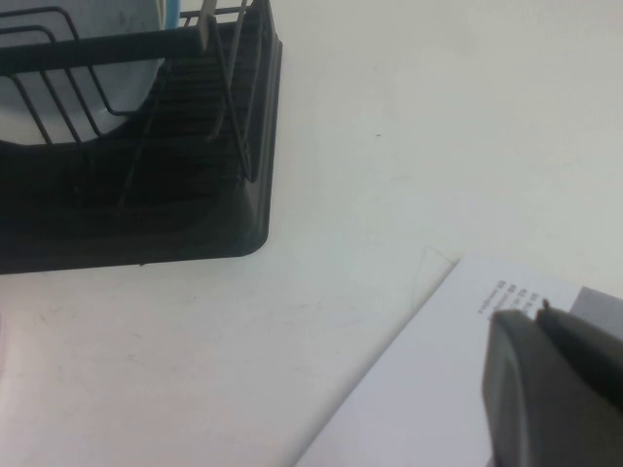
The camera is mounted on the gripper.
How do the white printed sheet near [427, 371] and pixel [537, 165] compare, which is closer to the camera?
white printed sheet near [427, 371]

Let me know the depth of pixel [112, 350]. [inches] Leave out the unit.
11.5

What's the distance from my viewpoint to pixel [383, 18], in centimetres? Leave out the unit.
54.3

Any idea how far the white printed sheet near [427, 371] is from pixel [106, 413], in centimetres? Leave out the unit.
14.4

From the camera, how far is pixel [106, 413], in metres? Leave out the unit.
0.264

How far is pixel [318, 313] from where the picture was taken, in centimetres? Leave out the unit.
29.7

